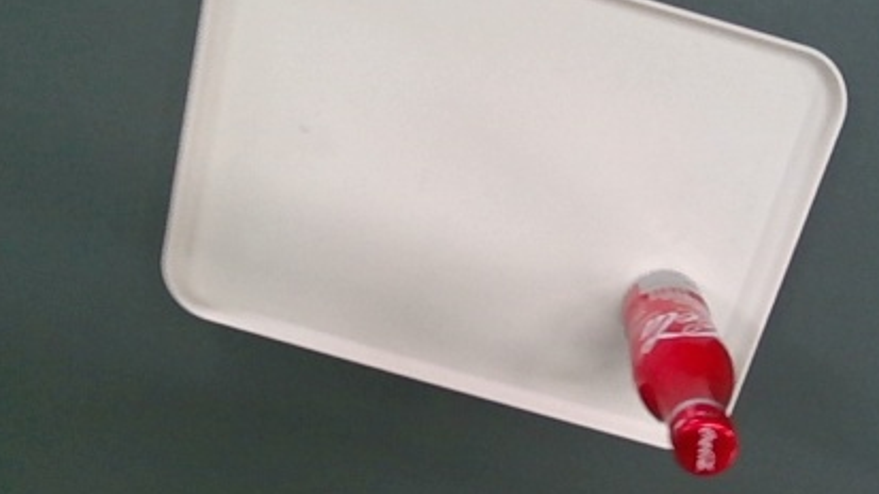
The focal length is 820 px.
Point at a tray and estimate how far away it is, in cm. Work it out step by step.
Pixel: (439, 137)
Edge pixels: (189, 83), (786, 272)
Size in pixels = √((786 - 189)² + (272 - 83)²) = 626 px
Physical size ≈ 38.3 cm
Depth = focal length × physical size / size in pixels = 820 × 38.3 / 626 = 50.2 cm
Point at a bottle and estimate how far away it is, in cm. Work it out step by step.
Pixel: (680, 371)
Edge pixels: (639, 396), (728, 351)
Size in pixels = √((728 - 639)² + (396 - 351)²) = 100 px
Physical size ≈ 4.8 cm
Depth = focal length × physical size / size in pixels = 820 × 4.8 / 100 = 39.4 cm
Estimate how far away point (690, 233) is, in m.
0.504
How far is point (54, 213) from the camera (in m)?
0.522
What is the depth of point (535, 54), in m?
0.483
